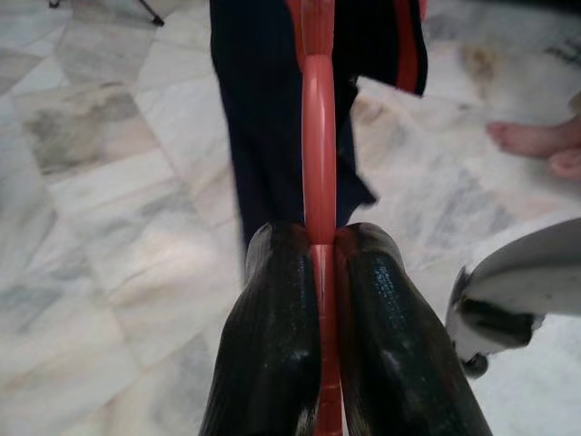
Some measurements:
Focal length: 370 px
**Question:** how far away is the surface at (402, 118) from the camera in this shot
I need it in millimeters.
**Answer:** 1068 mm

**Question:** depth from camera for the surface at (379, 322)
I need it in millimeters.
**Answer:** 61 mm

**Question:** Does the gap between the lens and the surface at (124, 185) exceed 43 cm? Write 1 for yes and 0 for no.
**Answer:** 1

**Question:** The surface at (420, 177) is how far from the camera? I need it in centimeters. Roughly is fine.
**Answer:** 98 cm

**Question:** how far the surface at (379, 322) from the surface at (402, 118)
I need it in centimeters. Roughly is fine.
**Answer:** 109 cm

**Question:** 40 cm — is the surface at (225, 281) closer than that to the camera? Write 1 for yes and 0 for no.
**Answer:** 0

